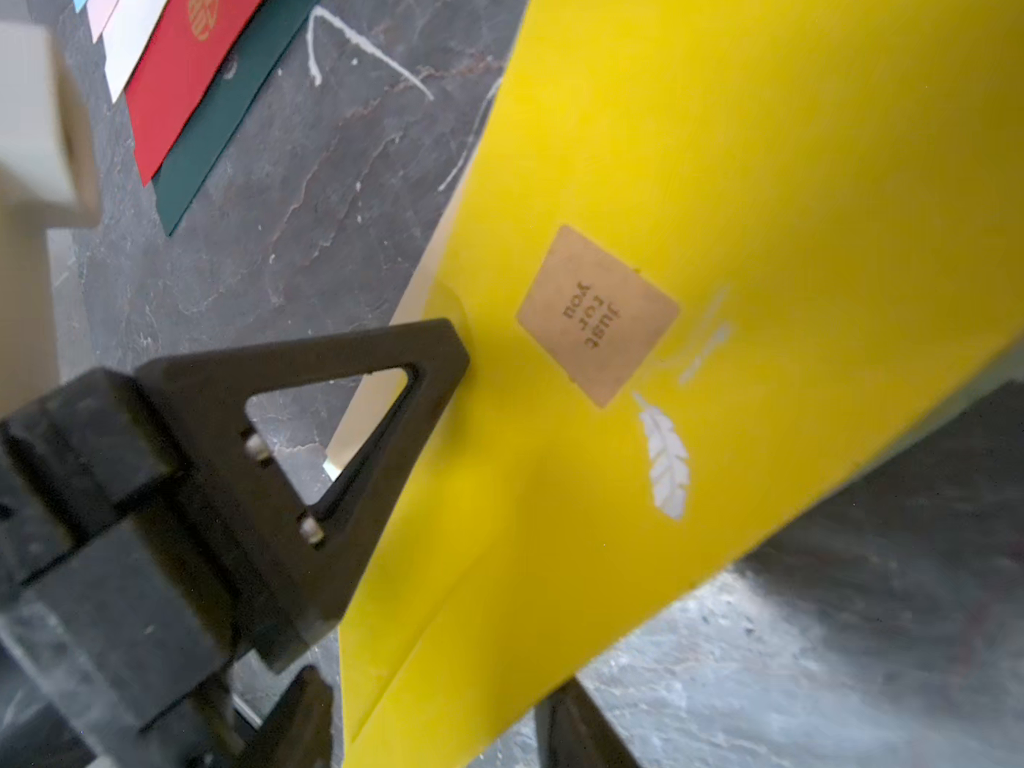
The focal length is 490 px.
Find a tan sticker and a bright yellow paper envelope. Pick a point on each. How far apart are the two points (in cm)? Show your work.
Tan sticker: at (595, 316), depth ≈ 11.2 cm
Bright yellow paper envelope: at (859, 154), depth ≈ 7.8 cm
Offset across the image ≈ 3.6 cm
Depth offset = 11.2 - 7.8 = 3.4 cm
Distance = √(offset across the image² + depth offset²) = √(3.6² + 3.4²) = 5.0 cm
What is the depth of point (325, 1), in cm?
16.2
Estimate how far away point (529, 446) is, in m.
0.128
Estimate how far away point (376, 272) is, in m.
0.170
